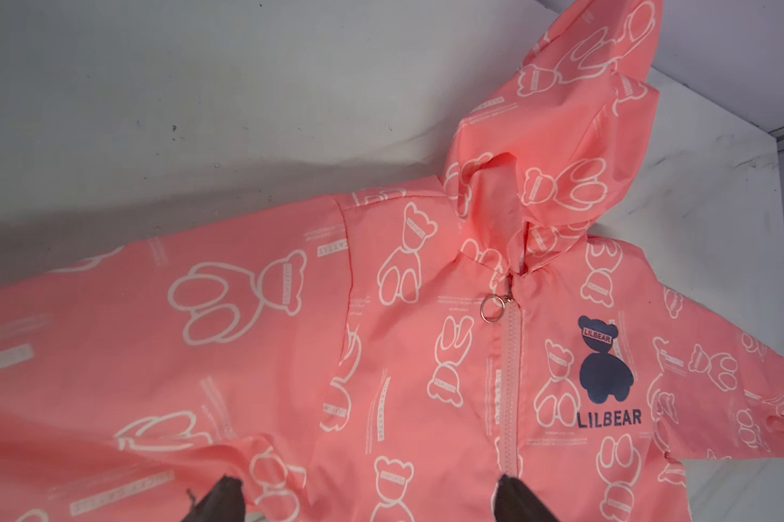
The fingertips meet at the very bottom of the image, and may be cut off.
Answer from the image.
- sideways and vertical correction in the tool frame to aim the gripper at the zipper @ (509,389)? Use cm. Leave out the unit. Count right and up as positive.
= 10.8, -11.0
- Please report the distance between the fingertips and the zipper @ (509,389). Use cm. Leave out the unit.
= 22.7
